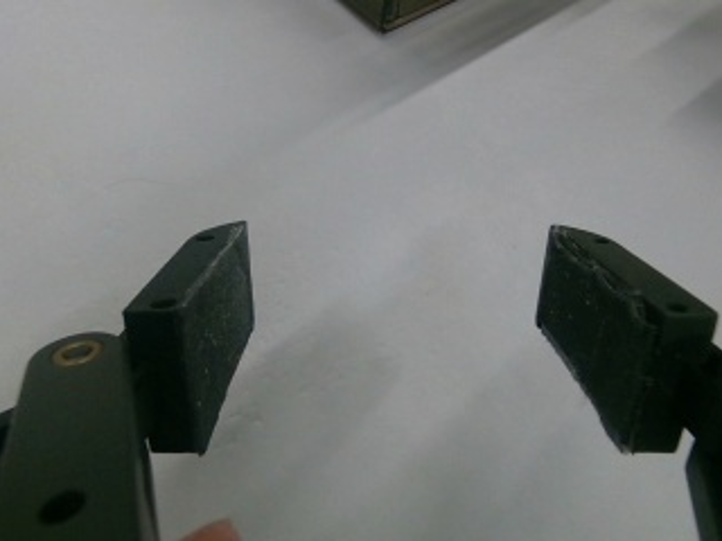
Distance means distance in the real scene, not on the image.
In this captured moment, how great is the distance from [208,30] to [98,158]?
0.230ft

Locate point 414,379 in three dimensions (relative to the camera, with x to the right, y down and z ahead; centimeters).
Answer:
(1.4, 3.0, 13.3)

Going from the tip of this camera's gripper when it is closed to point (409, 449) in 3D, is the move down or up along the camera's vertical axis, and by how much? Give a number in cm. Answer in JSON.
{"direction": "down", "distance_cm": 5.0}

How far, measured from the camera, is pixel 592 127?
185 mm

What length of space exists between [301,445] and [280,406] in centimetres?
1.1

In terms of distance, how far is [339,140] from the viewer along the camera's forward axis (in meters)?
0.169

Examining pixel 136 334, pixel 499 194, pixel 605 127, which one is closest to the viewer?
pixel 136 334

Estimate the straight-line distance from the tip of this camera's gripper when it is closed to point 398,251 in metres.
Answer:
0.044

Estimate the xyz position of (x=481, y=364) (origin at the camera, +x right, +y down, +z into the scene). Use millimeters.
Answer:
(34, 26, 137)

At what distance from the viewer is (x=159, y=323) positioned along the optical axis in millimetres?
72

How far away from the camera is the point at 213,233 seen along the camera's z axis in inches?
3.90

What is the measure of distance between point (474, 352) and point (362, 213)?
0.182 ft

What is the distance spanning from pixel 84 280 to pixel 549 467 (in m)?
0.136

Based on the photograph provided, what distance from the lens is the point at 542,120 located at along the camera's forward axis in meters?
0.184

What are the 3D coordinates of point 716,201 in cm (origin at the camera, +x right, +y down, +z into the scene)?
(12.8, -2.5, 17.4)

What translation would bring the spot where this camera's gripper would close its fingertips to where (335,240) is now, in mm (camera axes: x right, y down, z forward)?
(-14, -5, 43)

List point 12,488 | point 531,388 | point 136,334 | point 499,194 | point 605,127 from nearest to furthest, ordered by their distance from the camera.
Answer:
point 12,488 → point 136,334 → point 531,388 → point 499,194 → point 605,127

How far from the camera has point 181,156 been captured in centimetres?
16.0

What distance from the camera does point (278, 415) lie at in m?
0.125

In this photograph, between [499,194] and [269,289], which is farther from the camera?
[499,194]

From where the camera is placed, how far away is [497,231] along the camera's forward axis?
15.8 cm

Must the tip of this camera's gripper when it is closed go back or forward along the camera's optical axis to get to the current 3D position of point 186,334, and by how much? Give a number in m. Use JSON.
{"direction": "back", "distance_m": 0.034}

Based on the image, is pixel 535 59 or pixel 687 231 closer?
pixel 687 231

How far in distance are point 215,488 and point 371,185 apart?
0.099 meters

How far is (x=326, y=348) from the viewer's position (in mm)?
135

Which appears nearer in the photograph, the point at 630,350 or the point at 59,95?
the point at 630,350
